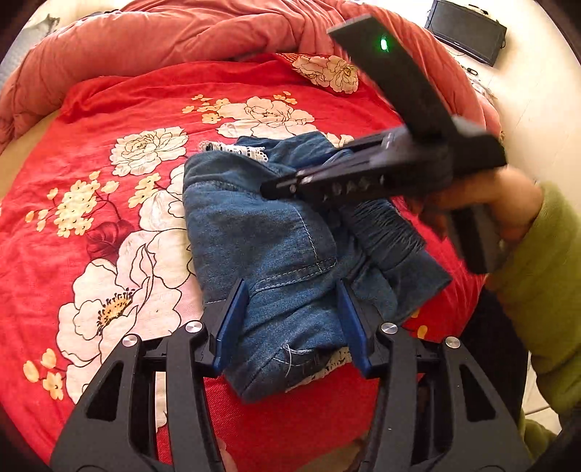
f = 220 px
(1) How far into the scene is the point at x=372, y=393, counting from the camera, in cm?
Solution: Around 11.3 cm.
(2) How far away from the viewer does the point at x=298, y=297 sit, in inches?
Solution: Around 4.4 in.
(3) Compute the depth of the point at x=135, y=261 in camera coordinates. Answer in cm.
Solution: Around 13.9 cm.
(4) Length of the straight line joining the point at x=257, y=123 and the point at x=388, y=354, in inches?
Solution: Around 12.6 in.
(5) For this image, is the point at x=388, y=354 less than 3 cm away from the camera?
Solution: No.
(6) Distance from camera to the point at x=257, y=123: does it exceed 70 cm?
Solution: No.
